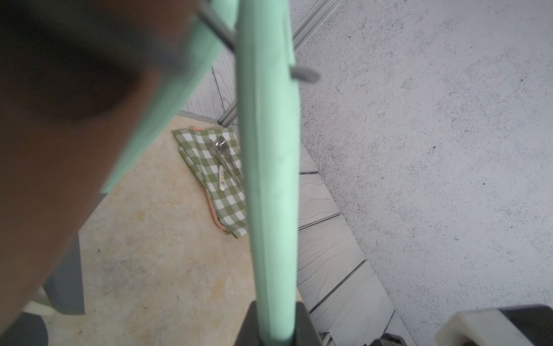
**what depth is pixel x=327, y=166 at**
636 mm

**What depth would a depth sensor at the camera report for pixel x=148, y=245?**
393 mm

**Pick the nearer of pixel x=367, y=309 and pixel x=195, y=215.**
pixel x=195, y=215

